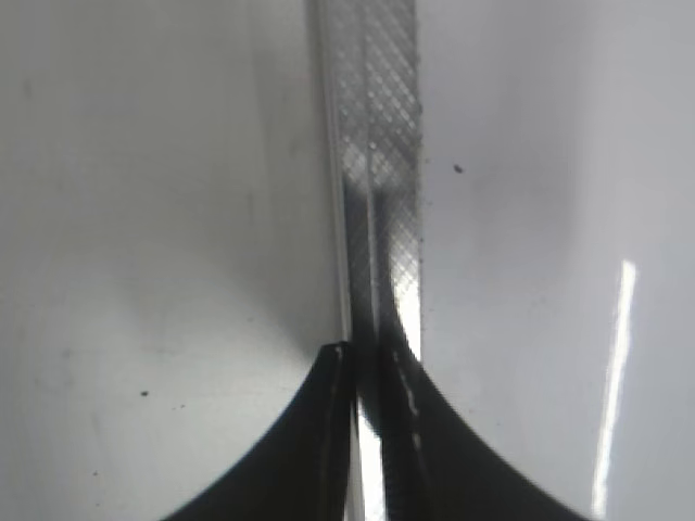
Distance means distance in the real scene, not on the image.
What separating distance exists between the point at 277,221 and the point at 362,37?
3.8cm

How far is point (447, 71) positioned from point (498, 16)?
1.3cm

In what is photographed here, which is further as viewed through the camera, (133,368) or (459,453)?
(133,368)

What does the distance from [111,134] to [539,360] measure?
103 mm

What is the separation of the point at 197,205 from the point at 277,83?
0.091 ft

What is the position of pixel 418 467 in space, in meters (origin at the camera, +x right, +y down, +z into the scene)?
(0.010, 0.030, 0.072)

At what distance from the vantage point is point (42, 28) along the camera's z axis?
0.090 metres

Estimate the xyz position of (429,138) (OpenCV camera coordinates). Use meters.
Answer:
(0.016, -0.020, 0.104)

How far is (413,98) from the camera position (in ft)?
0.332

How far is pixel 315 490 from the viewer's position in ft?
0.221

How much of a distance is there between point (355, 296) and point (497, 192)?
0.036 metres

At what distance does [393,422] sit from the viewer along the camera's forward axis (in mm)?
91

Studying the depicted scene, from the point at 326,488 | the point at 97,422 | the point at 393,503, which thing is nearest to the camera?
the point at 326,488

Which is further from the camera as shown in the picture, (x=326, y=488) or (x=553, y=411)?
(x=553, y=411)

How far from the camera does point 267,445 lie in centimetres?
7.8

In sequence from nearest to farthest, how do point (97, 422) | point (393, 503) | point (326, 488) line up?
point (326, 488) → point (393, 503) → point (97, 422)

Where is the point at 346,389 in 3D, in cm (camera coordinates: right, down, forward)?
(0.0, 2.7, 9.8)

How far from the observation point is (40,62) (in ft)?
0.300

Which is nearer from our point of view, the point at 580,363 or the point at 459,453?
the point at 459,453

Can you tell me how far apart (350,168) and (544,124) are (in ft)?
0.130

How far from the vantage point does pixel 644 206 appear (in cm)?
11.5

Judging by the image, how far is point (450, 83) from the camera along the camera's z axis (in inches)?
3.99

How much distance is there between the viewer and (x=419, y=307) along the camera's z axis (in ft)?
0.376
